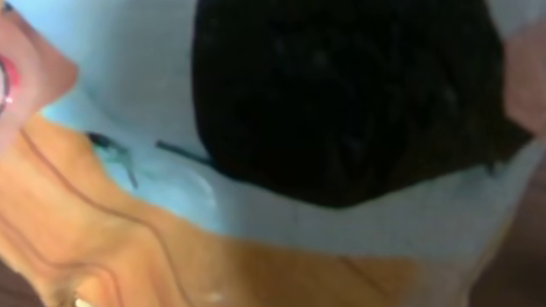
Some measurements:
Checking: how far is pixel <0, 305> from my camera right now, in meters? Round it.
0.23 m
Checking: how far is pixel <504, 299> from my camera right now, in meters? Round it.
0.20 m
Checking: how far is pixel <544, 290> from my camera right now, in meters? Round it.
0.20 m
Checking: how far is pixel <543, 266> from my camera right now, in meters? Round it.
0.21 m
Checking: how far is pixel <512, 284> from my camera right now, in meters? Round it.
0.21 m
